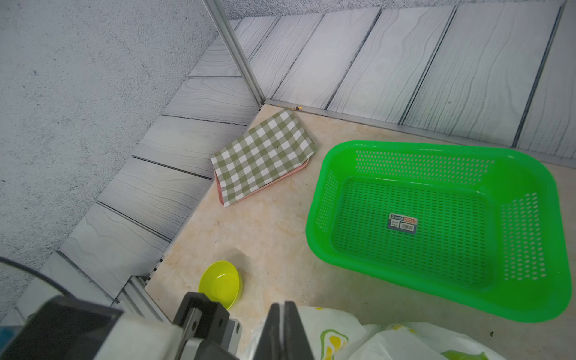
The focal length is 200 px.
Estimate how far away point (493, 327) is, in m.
0.337
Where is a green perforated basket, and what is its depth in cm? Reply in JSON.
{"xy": [442, 219], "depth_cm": 41.6}
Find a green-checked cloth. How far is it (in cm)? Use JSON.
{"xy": [265, 154], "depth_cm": 63.8}
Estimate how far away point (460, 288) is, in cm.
36.5
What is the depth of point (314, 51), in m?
0.523
